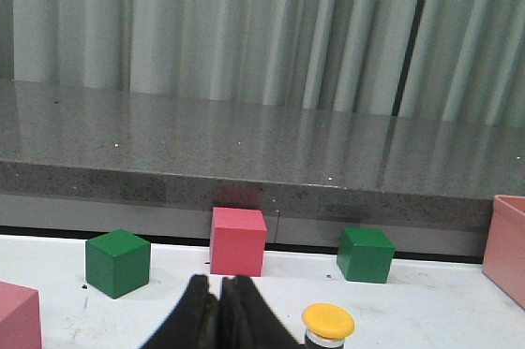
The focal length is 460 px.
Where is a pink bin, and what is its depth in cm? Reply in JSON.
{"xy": [504, 250], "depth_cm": 54.7}
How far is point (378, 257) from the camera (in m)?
0.531
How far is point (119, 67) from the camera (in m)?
1.094
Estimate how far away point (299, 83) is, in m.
1.071
